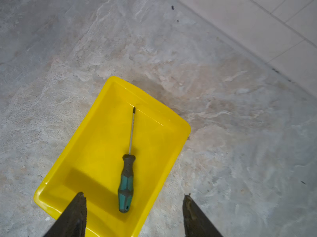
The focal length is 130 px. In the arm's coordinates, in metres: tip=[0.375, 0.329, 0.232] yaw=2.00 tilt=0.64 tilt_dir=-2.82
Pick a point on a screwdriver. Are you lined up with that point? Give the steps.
Screwdriver: at (127, 180)
Where the gripper would land if lowered vertically: (134, 164)
Gap right in the image ≈ -0.015 m
Gap up in the image ≈ -0.026 m
Image right, in the arm's axes = (cos(yaw), sin(yaw)) = (cos(2.00), sin(2.00)) = (-0.416, 0.909)
Image up, in the arm's axes = (-sin(yaw), cos(yaw)) = (-0.909, -0.416)
Move = gap right × image right + gap up × image up = -0.015 × (-0.416, 0.909) + (-0.026) × (-0.909, -0.416) = (0.030, -0.003) m
New position = tip + move = (0.375, 0.329) + (0.030, -0.003) = (0.405, 0.326) m
Distance to move = √(0.030² + (-0.003)²) = 0.030 m
Lined up (within 0.02 m)? 0.030 ≥ 0.02, so no
